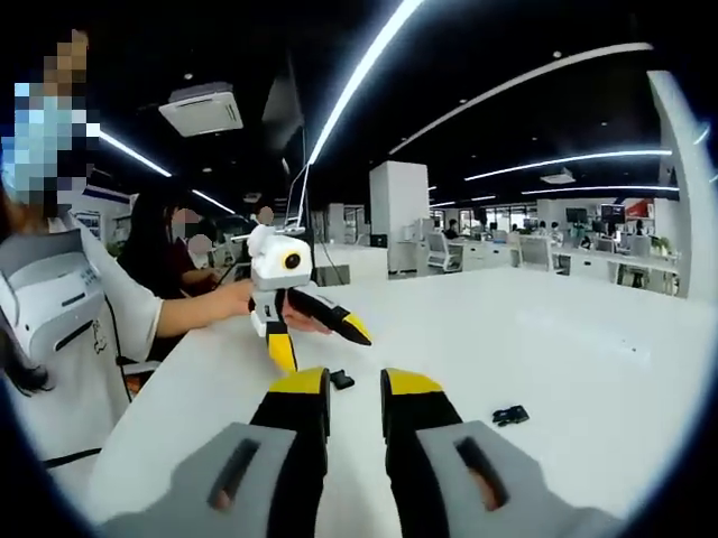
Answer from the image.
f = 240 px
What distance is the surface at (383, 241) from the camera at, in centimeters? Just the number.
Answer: 514.5
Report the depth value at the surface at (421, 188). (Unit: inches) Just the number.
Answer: 196.1
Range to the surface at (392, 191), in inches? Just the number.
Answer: 190.8
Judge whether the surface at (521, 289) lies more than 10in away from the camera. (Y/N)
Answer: Y
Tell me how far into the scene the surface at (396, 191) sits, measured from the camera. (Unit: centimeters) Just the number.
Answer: 486.4
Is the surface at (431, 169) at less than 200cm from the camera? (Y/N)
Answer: N
